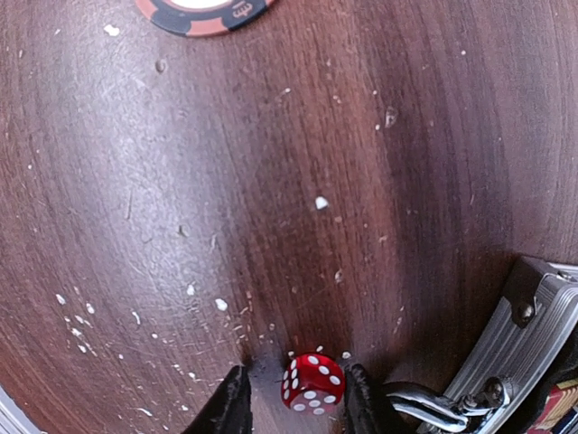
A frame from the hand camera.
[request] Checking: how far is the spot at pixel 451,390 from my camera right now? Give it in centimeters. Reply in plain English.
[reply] The spot at pixel 451,390 is at a depth of 10.2 cm.
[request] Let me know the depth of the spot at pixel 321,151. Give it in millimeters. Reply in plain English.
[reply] The spot at pixel 321,151 has a depth from the camera of 74 mm.
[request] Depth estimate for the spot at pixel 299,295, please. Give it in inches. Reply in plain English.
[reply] In camera coordinates, the spot at pixel 299,295 has a depth of 3.4 in.
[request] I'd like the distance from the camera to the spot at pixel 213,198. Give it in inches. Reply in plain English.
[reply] From the viewpoint of this photo, the spot at pixel 213,198 is 3.0 in away.
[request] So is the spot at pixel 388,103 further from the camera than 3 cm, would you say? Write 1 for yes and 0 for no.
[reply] 1
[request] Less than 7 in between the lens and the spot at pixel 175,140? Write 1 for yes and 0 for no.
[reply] 1
